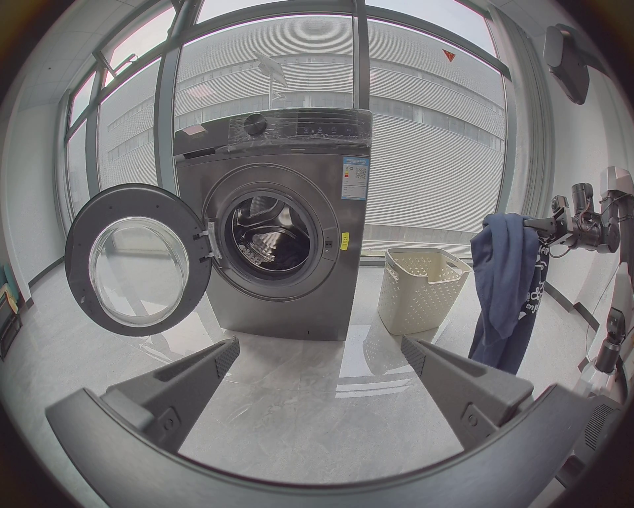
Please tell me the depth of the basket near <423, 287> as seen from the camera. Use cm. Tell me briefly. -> The camera is 58.4 centimeters from the basket near <423, 287>.
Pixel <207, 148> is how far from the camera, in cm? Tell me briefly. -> It's 37.8 centimeters away.
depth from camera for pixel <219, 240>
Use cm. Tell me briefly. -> Somewhere near 51.9 centimeters.
